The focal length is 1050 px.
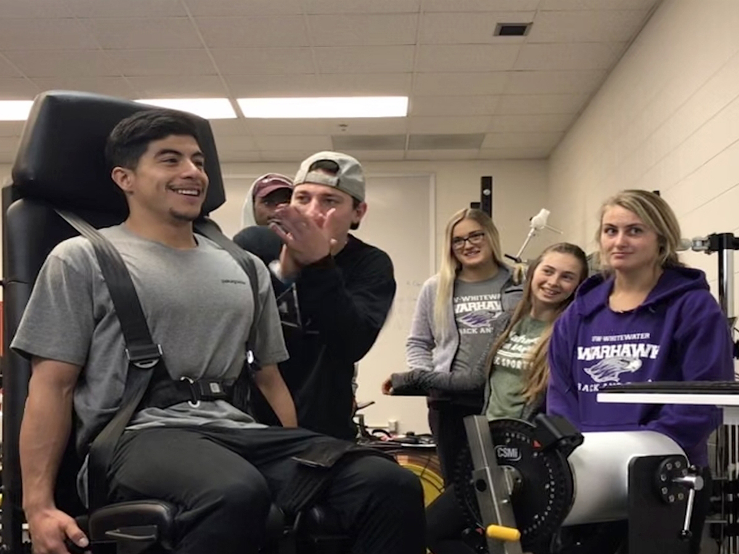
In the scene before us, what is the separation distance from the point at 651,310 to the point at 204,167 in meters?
1.16

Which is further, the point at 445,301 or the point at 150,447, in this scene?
the point at 445,301

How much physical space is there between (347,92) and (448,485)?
3780 millimetres

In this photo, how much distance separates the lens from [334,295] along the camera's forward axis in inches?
89.1

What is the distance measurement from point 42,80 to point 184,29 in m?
1.34

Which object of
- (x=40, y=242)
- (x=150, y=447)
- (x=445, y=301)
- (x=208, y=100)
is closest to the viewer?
(x=150, y=447)

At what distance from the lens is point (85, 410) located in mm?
1983

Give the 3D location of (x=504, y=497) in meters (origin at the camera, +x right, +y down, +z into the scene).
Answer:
(0.29, 0.47, 2.26)

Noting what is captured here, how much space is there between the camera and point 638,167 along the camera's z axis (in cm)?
561

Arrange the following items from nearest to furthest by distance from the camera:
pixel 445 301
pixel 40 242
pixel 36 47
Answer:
1. pixel 40 242
2. pixel 445 301
3. pixel 36 47

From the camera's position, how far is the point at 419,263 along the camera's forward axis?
8.66 metres

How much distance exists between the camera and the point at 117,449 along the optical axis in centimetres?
187

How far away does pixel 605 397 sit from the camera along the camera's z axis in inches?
87.2

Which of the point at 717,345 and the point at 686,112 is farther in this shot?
the point at 686,112

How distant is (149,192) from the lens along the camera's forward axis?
2.11m

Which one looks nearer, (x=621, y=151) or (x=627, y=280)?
(x=627, y=280)

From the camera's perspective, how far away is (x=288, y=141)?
798 centimetres

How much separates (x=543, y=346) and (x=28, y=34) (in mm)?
3463

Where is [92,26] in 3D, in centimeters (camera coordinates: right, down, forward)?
(-140, -126, 527)

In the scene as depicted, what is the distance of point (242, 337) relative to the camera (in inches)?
84.2

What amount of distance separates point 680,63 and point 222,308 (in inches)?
130

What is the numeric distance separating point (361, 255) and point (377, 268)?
0.20 feet

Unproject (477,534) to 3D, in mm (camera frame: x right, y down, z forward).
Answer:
(258, 615, 2513)
